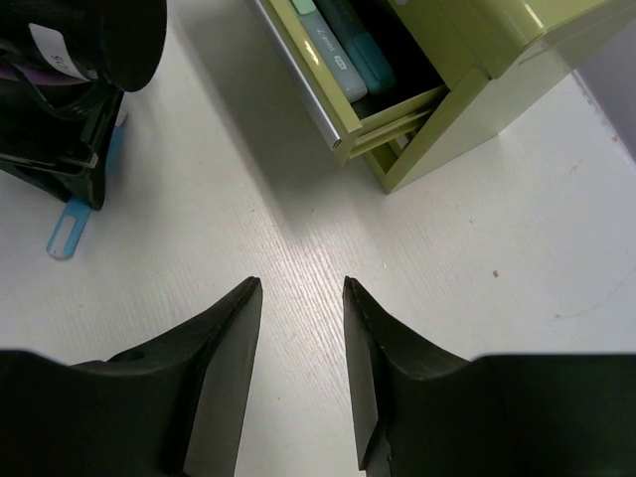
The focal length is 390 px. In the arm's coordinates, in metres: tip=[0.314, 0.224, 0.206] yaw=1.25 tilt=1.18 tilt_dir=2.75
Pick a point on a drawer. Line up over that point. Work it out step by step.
Drawer: at (354, 128)
Where the gripper would land: (273, 326)
Error right in the picture: about 0.035 m
Error up in the picture: about 0.102 m
Picture right, in the arm's axes = (cos(yaw), sin(yaw)) = (cos(1.25), sin(1.25)) = (0.315, 0.949)
Picture up, in the arm's axes = (-sin(yaw), cos(yaw)) = (-0.949, 0.315)
Move = error right * picture right + error up * picture up = 0.035 * (0.315, 0.949) + 0.102 * (-0.949, 0.315) = (-0.086, 0.065) m
Target = tip + move = (0.314, 0.224) + (-0.086, 0.065) = (0.228, 0.289) m
Distance to move = sqrt((-0.086)^2 + 0.065^2) = 0.108 m
Lined up before the move (within 0.02 m)? 0.108 >= 0.02, so no
